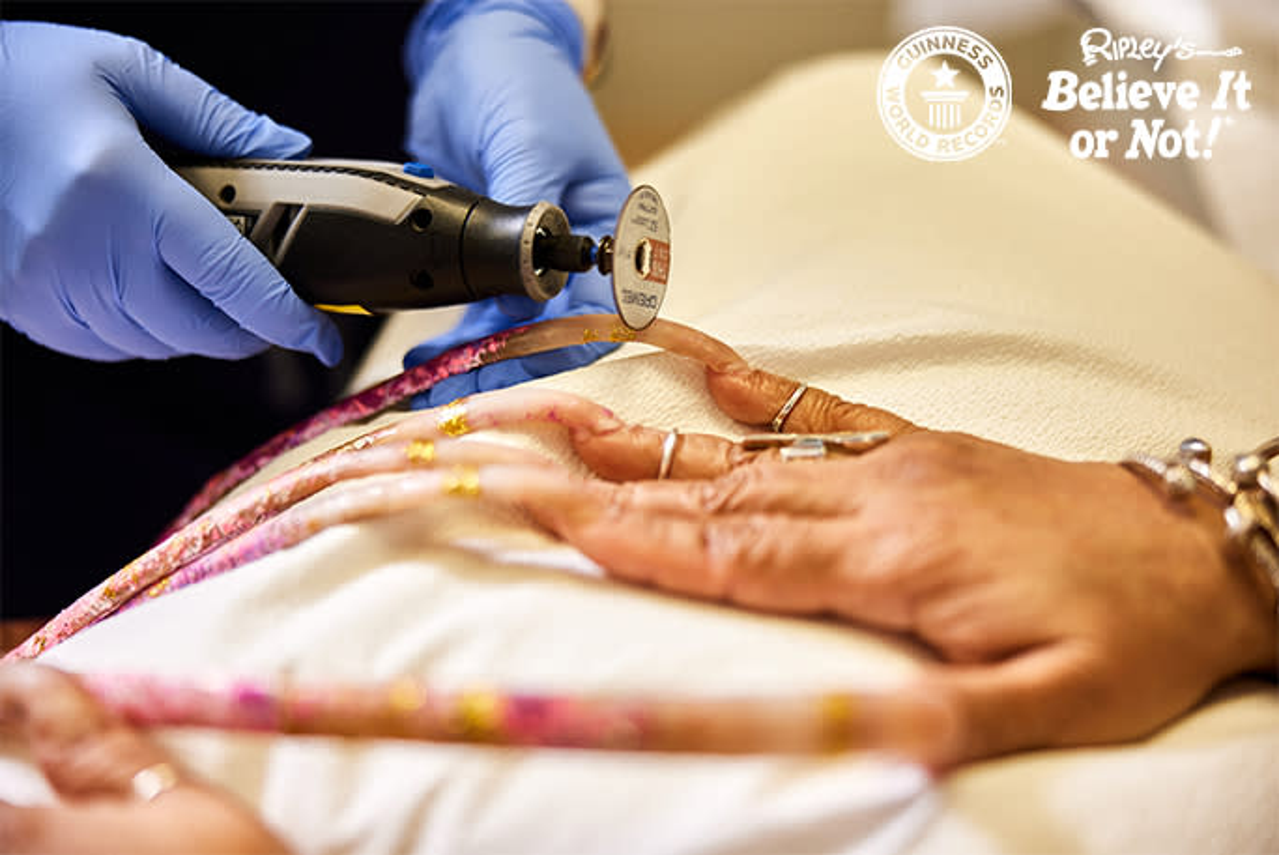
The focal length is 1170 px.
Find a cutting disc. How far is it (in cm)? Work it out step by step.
Location: (642, 257)
Opposite edges: (636, 328), (646, 186)
Size in pixels = √((646 - 636)² + (328 - 186)²) = 142 px
Real size ≈ 3.9 cm
Distance from the camera = focal length · real size / size in pixels = 1170 · 3.9 / 142 = 32.1 cm
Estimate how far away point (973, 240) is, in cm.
40.7
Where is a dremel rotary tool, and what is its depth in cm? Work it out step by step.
Location: (429, 238)
Opposite edges: (178, 171), (668, 268)
Size in pixels = √((668 - 178)² + (268 - 171)²) = 500 px
Real size ≈ 13.9 cm
Distance from the camera = focal length · real size / size in pixels = 1170 · 13.9 / 500 = 32.5 cm
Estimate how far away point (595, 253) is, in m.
0.318
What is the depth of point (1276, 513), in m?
0.278
